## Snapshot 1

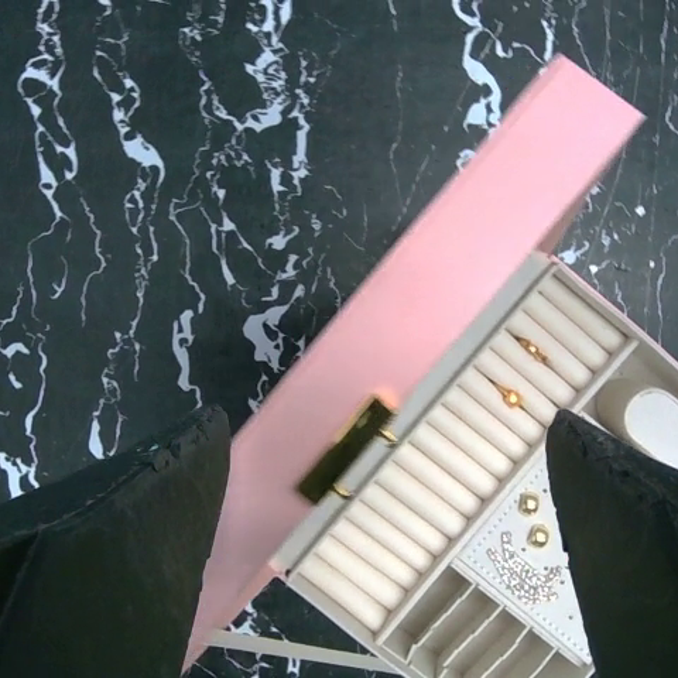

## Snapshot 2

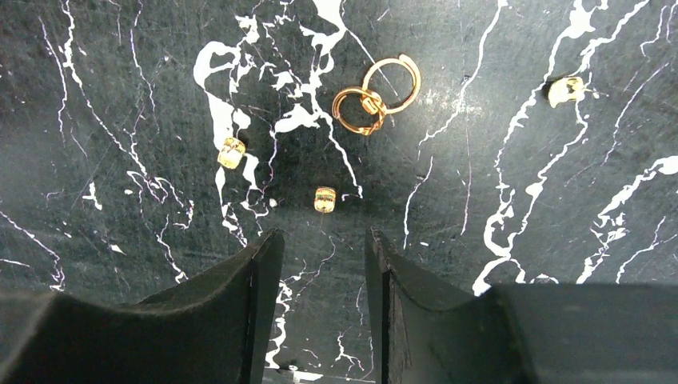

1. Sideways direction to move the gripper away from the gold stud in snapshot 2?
right
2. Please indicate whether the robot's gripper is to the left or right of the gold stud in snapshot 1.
left
